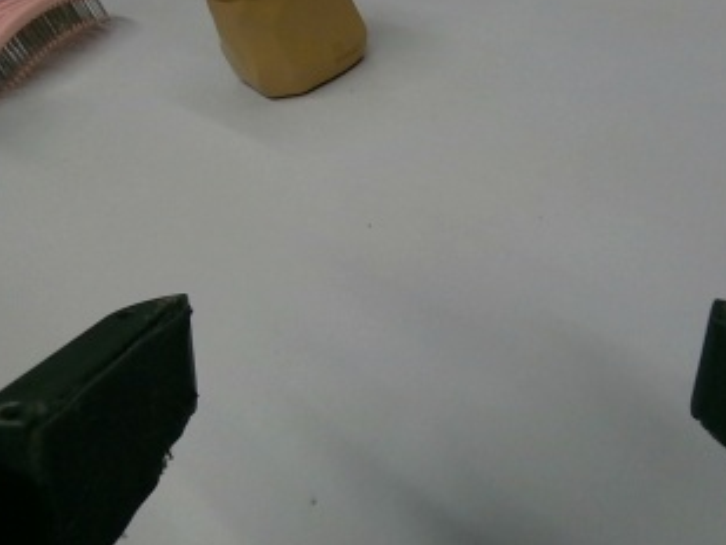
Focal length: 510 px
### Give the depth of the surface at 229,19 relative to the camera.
26.8 cm

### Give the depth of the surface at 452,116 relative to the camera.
25.6 cm

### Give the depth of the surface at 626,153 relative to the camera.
21.3 cm

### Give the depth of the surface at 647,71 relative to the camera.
24.9 cm

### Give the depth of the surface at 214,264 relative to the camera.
21.9 cm

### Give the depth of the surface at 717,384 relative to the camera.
7.9 cm

